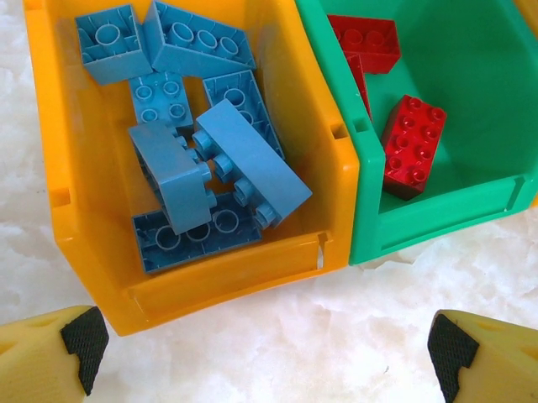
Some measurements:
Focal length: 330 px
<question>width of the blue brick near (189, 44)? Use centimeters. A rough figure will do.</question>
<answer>4 centimeters</answer>
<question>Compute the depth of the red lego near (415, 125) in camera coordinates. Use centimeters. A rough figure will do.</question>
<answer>22 centimeters</answer>
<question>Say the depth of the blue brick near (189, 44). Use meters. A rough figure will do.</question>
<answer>0.19 meters</answer>
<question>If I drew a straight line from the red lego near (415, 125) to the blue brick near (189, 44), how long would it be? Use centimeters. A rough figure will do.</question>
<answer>15 centimeters</answer>
